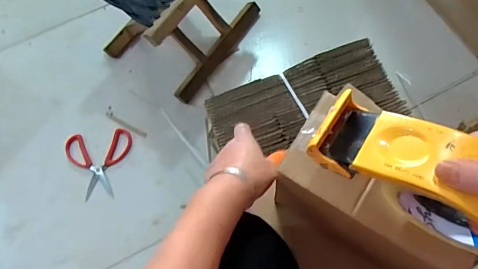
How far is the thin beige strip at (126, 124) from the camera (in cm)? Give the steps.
Opposite edges: (107, 108), (145, 137)
True size: about 11.0 cm
Apparent size = sqrt((145 - 107)^2 + (137 - 108)^2) = 48 px
Focal length: about 400 px
Depth = focal length * true size / apparent size = 400 * 11.0 / 48 = 91.7 cm
